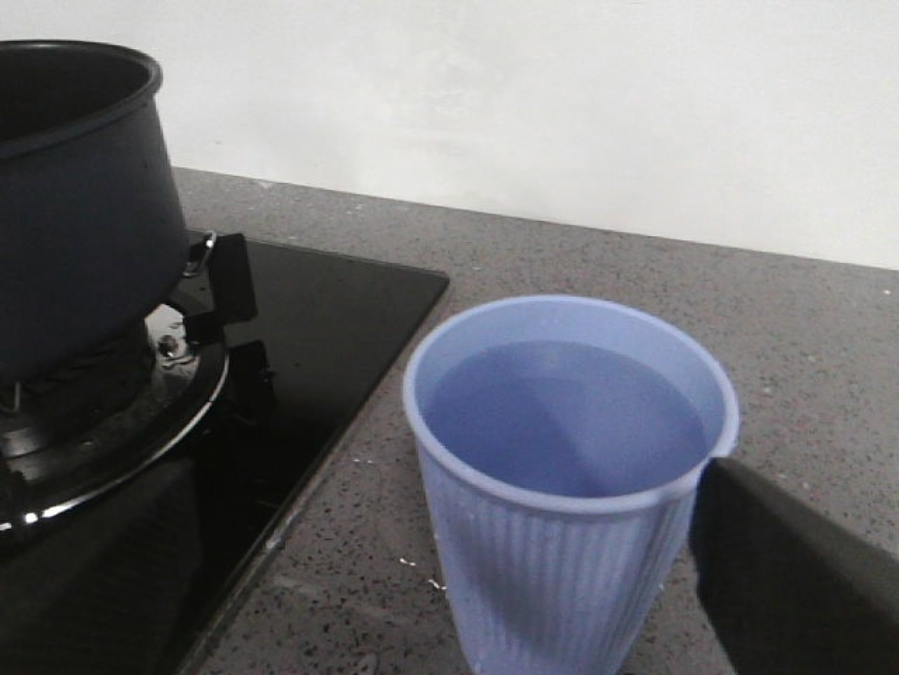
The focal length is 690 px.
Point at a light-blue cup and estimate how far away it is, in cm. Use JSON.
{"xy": [569, 418], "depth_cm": 22.2}
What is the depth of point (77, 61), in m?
0.32
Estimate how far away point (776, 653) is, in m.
0.09
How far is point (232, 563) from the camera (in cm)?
25.3
